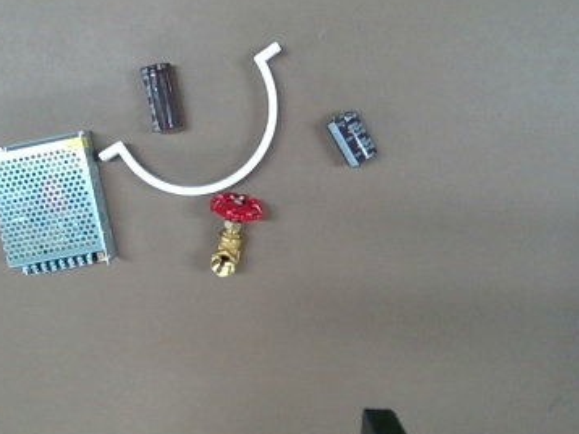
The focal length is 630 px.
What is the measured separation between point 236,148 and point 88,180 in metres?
0.146

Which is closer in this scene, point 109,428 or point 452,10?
point 452,10

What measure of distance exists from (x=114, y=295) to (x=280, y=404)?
20.5 centimetres

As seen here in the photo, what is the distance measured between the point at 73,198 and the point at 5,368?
0.211 meters

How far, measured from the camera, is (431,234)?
0.634 m

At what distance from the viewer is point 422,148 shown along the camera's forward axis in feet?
2.031

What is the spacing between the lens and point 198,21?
586 mm

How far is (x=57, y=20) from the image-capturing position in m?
0.577

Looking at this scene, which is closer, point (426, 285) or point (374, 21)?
point (374, 21)

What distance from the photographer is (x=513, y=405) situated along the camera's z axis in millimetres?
669

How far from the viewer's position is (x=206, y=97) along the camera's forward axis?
598 mm

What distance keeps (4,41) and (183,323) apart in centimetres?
33.0

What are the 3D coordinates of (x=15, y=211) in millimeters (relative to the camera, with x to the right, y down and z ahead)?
(-259, -5, 567)

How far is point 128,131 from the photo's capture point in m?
0.599

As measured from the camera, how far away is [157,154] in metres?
0.604

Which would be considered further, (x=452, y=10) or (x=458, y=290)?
(x=458, y=290)

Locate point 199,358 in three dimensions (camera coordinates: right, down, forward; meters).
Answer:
(-0.093, 0.145, 0.641)

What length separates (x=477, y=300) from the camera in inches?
25.51

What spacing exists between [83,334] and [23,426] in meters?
0.125

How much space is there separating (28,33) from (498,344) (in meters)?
0.557

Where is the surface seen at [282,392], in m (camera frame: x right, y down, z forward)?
(-0.009, 0.180, 0.652)
